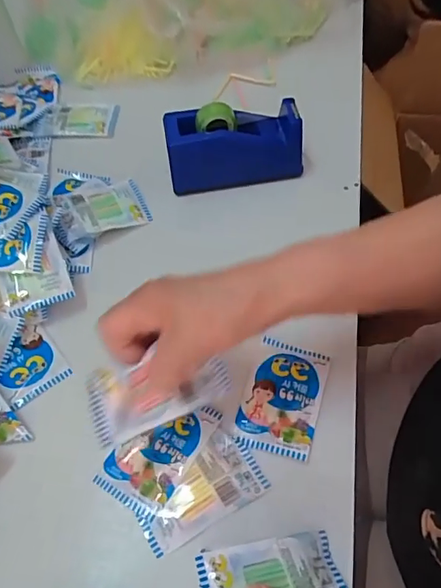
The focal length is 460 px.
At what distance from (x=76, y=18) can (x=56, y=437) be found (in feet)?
1.822

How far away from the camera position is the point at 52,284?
0.445m

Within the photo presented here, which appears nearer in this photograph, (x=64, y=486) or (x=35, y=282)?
(x=64, y=486)

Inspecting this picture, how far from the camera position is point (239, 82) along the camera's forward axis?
67.7 cm

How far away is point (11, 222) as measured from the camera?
452 mm

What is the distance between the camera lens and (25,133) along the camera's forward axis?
24.40 inches

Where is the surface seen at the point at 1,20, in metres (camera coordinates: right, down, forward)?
(-0.286, -0.351, 0.643)

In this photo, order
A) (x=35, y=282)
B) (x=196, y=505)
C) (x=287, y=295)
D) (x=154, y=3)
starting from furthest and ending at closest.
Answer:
1. (x=154, y=3)
2. (x=35, y=282)
3. (x=196, y=505)
4. (x=287, y=295)

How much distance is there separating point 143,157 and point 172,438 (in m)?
0.401

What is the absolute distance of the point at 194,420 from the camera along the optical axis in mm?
383

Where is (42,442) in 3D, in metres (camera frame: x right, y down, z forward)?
(-0.155, 0.130, 0.386)

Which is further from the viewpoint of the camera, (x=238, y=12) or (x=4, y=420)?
(x=238, y=12)

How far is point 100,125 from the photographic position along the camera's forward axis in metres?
0.622

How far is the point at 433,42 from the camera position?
0.695m

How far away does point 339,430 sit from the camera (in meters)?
0.416

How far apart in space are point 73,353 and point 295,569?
0.271 metres

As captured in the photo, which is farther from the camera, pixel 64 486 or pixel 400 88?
pixel 400 88

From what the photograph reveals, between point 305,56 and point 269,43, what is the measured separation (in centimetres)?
5.8

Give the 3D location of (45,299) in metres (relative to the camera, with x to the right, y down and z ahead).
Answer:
(-0.167, 0.007, 0.439)

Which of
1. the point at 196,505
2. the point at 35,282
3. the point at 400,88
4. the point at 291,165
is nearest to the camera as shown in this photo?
the point at 196,505

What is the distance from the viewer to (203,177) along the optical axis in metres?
0.538

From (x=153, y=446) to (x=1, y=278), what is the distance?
21.9cm

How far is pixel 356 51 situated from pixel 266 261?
19.68 inches
